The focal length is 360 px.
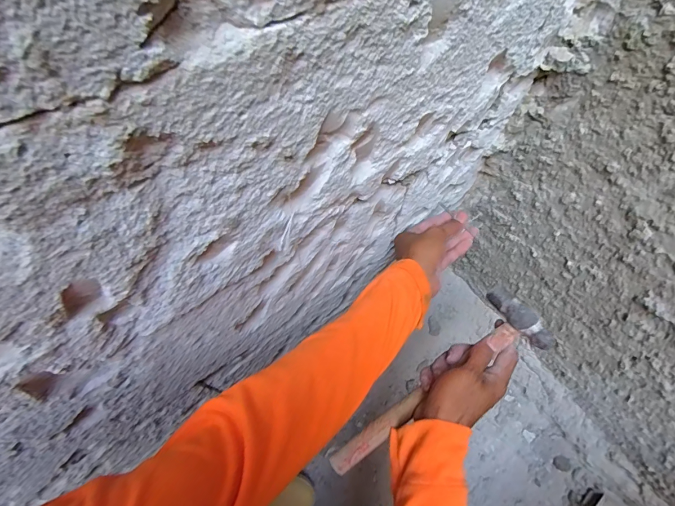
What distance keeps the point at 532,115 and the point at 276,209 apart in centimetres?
32.9

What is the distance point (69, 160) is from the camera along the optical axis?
14.9cm

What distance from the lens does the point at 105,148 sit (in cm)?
15.2

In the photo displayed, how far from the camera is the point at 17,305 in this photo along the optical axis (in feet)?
0.61

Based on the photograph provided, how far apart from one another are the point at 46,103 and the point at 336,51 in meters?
0.13

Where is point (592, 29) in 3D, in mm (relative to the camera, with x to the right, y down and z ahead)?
(232, -203, 323)

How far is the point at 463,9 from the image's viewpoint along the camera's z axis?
228 mm

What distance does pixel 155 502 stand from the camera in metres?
0.22

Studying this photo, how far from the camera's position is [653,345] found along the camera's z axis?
44.2 centimetres

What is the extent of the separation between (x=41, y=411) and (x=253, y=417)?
0.539 ft

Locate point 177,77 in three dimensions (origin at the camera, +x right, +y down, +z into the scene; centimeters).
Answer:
(-6.7, -7.3, 14.8)

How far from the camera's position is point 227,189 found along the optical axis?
8.62 inches

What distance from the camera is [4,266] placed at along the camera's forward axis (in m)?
0.17

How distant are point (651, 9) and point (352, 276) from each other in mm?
410

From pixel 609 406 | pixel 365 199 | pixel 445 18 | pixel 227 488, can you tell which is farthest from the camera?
pixel 609 406

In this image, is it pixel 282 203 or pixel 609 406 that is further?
pixel 609 406

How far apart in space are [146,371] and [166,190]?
0.23m

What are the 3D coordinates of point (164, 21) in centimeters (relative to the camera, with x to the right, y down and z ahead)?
(-6.7, -8.9, 13.7)

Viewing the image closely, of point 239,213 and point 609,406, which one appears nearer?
point 239,213

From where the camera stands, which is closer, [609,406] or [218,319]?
[218,319]

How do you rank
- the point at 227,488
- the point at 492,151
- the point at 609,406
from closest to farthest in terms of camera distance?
the point at 227,488
the point at 492,151
the point at 609,406

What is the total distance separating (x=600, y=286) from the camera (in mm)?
459

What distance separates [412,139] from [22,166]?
27.3cm
